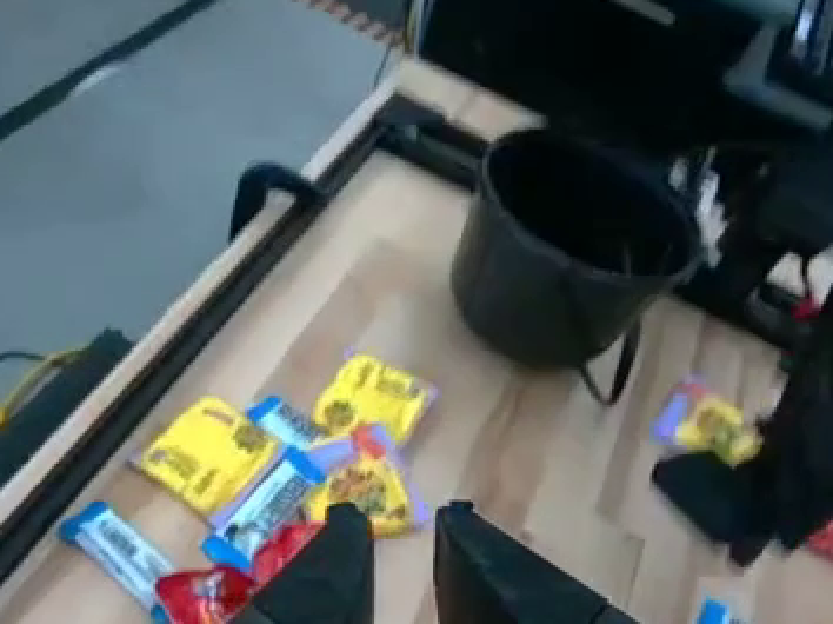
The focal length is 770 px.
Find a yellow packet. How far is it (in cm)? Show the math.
Pixel: (212, 453)
Edge pixels: (171, 425), (249, 490)
Apparent size = sqrt((249 - 171)^2 + (490 - 425)^2) = 102 px
True size ≈ 7.2 cm
Distance from the camera = focal length * true size / apparent size = 770 * 7.2 / 102 = 54.4 cm
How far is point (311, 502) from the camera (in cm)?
51.9
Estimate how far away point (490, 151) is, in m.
0.57
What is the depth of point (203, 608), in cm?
44.3
